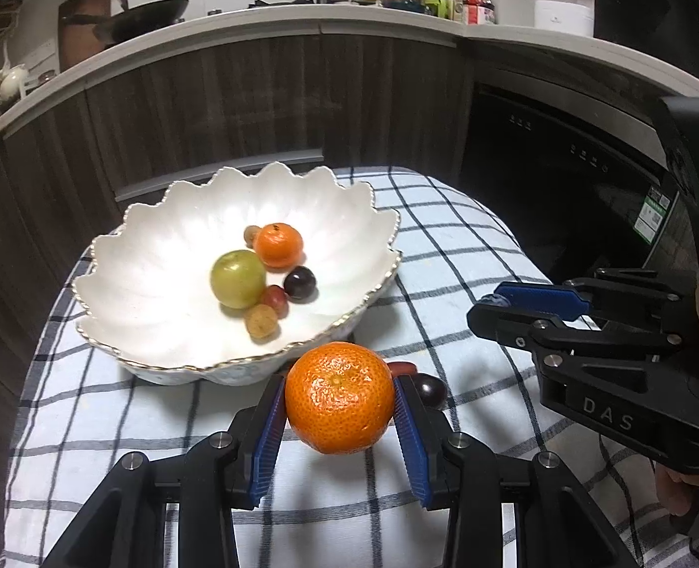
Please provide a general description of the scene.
In a kitchen, a gripper holds an orange citrus fruit in front of a large white bowl containing several small fruits. The bowl rests on a cloth-covered table, and a second gripper extends into view from the right. Dark cabinets and a curved-looking countertop are visible in the background.

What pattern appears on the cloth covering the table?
The cloth has a checked pattern of dark lines on a white background.

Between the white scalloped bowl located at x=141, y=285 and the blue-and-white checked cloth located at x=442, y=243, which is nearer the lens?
white scalloped bowl

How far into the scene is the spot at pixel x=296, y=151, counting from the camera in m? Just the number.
0.721

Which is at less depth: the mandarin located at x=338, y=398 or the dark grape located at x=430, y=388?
mandarin

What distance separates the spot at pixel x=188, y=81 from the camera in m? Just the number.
0.518

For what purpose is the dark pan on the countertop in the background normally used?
Cooking food

